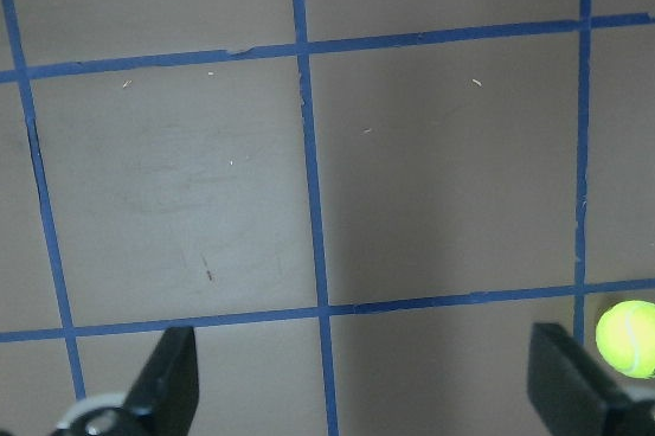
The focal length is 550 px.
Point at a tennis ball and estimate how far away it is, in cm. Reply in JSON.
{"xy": [640, 338], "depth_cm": 46.5}
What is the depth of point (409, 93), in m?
0.477
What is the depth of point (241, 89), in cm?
47.5
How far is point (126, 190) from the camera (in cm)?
49.1
